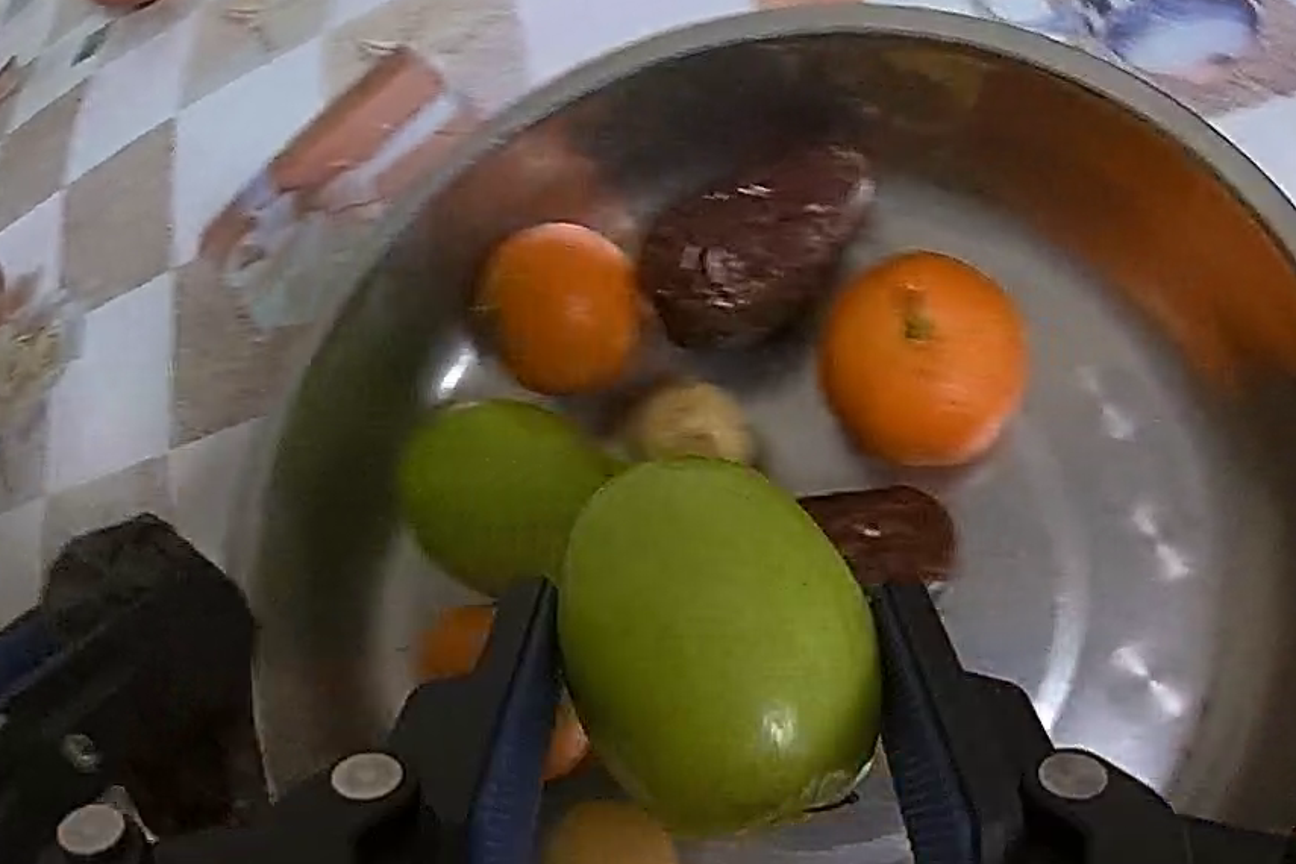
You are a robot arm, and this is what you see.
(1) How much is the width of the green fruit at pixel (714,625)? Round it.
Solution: ~4cm
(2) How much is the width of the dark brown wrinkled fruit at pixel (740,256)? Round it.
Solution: ~3cm
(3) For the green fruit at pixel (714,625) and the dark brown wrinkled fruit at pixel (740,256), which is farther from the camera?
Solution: The dark brown wrinkled fruit
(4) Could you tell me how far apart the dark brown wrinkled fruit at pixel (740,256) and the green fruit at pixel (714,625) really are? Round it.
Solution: ~10cm
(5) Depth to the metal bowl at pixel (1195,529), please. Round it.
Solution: ~16cm
